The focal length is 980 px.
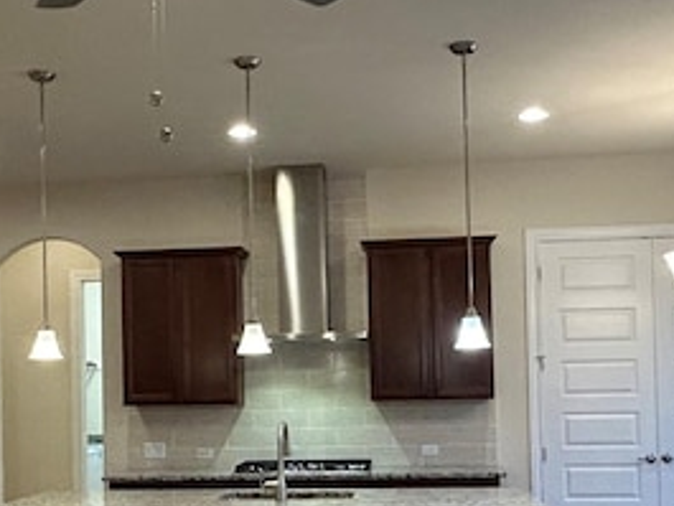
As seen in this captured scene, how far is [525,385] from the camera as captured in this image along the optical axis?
6546mm

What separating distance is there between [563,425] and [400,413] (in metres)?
1.08

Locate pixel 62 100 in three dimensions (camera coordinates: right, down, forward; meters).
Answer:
(-1.41, -0.77, 5.04)

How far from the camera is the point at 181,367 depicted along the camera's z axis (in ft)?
21.3

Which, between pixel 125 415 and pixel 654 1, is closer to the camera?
pixel 654 1

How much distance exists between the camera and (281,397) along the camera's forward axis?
262 inches

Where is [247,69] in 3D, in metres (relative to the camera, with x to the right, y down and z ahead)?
(-0.42, -0.84, 4.65)

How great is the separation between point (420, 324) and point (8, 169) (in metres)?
2.92

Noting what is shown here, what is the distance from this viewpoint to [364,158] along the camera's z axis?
21.4ft

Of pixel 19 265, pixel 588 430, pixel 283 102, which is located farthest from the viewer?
pixel 19 265

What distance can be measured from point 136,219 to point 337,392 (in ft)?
6.17

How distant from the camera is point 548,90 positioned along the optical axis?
513 cm

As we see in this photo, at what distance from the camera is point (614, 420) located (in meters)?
6.48

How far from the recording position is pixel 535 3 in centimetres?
397

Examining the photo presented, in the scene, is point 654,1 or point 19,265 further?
point 19,265

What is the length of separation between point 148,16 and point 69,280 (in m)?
4.38

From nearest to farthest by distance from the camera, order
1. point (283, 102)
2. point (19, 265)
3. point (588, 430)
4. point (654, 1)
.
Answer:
point (654, 1) → point (283, 102) → point (588, 430) → point (19, 265)

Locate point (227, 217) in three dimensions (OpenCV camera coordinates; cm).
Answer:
(-77, -24, 689)

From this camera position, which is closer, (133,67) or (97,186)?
(133,67)

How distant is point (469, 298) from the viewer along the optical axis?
6.19 meters

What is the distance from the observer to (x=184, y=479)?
6120 millimetres

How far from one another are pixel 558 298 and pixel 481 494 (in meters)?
2.30

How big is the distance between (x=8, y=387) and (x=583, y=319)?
15.2 feet
